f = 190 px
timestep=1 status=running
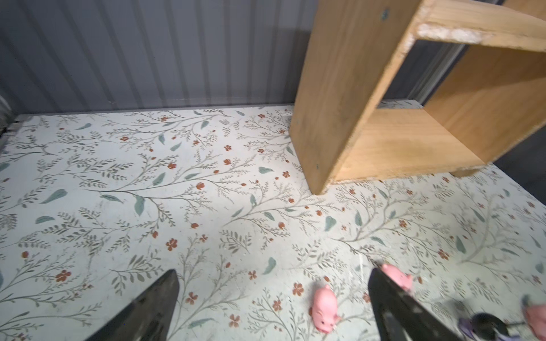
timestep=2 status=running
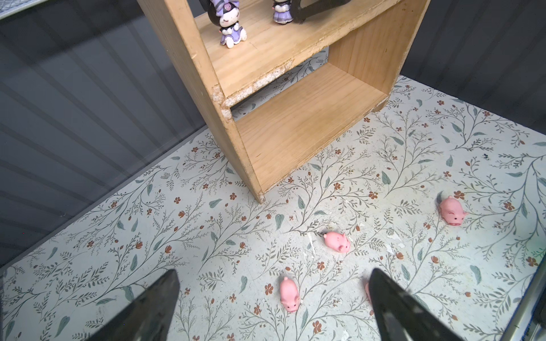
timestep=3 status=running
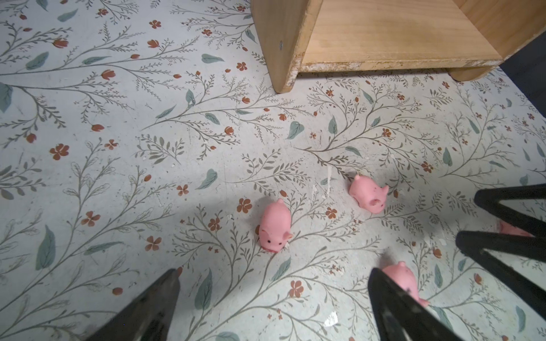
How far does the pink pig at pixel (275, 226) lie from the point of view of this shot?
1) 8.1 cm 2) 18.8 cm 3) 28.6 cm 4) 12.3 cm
2
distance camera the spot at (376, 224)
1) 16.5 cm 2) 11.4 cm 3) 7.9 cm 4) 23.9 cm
4
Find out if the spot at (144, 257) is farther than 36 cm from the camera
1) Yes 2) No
2
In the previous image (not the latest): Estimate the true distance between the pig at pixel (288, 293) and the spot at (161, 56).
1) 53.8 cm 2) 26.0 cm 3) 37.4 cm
1
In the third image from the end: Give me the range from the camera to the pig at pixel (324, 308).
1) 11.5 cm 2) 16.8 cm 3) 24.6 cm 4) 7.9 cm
3
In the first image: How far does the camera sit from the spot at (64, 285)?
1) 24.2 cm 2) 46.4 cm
1
